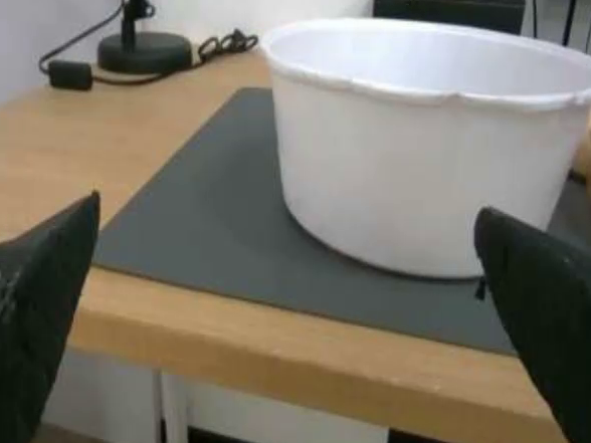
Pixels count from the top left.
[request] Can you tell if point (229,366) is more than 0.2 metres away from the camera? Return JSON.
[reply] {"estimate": true}
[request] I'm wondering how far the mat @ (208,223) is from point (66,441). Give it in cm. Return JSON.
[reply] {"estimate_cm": 108.9}
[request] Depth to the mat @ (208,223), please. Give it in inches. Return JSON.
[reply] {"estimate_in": 14.1}
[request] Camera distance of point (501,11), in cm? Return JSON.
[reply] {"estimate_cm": 68.0}
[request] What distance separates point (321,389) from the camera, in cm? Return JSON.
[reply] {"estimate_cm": 26.3}
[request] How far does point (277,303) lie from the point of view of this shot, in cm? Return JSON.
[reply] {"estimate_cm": 28.8}
